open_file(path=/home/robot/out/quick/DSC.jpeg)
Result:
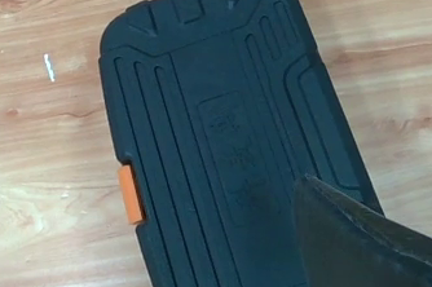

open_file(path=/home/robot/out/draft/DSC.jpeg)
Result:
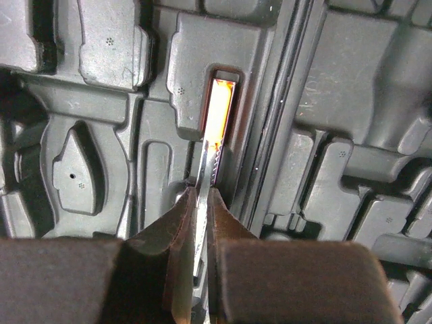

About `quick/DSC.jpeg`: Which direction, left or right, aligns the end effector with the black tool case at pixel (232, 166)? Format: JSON {"result": "right"}
